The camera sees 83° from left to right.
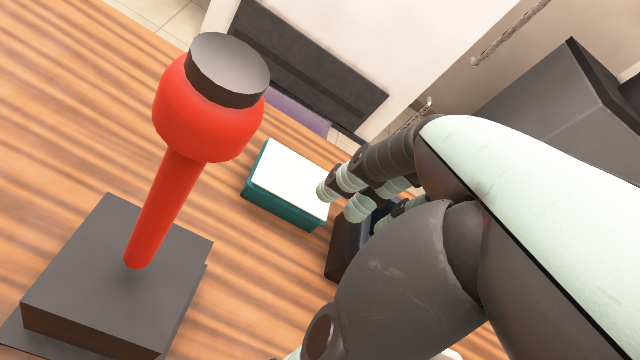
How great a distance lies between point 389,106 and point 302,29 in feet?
2.232

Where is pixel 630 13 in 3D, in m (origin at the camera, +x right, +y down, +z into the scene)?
(2.093, -1.122, 2.425)

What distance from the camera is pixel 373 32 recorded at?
1.890 meters

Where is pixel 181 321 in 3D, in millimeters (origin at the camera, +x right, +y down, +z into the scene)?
(-193, 197, 502)

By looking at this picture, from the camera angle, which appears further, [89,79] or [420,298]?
[89,79]

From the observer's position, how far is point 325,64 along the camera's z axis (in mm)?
2043

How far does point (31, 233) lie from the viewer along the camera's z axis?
0.471 meters

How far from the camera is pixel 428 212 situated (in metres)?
0.079

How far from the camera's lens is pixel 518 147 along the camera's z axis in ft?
0.260

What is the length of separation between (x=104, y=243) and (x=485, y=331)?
821 millimetres

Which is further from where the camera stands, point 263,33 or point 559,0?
point 559,0

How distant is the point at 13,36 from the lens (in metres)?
0.600

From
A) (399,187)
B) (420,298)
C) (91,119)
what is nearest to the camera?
(420,298)

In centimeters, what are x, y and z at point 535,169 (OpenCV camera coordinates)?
(4.2, -0.2, 6.9)

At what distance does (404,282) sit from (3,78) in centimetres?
72.0

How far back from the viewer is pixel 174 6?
2.156 meters

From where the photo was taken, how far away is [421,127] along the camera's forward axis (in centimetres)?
12.6

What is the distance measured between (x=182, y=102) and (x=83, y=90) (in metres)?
0.559

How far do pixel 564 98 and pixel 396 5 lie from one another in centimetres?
102.6

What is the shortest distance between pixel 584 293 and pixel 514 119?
244.0 centimetres

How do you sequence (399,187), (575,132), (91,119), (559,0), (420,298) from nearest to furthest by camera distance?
(420,298)
(399,187)
(91,119)
(575,132)
(559,0)

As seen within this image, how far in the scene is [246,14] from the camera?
1921mm

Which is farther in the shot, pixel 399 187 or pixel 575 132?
pixel 575 132
